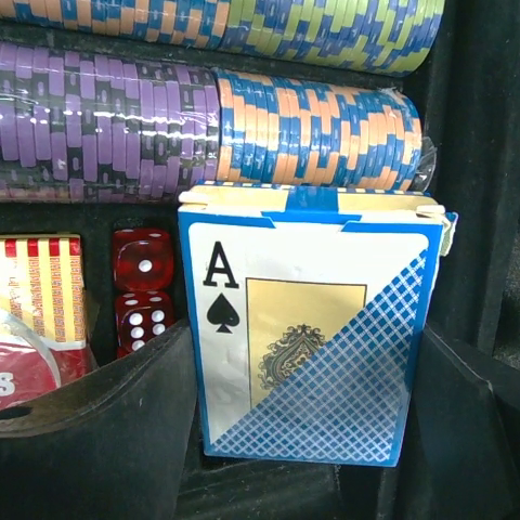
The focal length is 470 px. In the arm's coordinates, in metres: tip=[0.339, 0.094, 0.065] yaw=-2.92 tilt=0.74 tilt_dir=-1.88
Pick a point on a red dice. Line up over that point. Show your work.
Red dice: pixel (141, 246)
Going straight down, the gripper lands at: (288, 320)
Error right in the image ~ -0.040 m
Error up in the image ~ 0.023 m
Image right, in the arm's axes = (cos(yaw), sin(yaw)) = (cos(-2.92), sin(-2.92)) = (-0.976, -0.220)
Image up, in the arm's axes = (-sin(yaw), cos(yaw)) = (0.220, -0.976)
Move = error right * image right + error up * image up = -0.040 * (-0.976, -0.220) + 0.023 * (0.220, -0.976) = (0.044, -0.014) m
New position = tip + move = (0.339, 0.094) + (0.044, -0.014) = (0.383, 0.080) m
Length of the move = sqrt(0.044**2 + (-0.014)**2) = 0.046 m
Already lined up (within 0.02 m)? 0.046 >= 0.02, so no
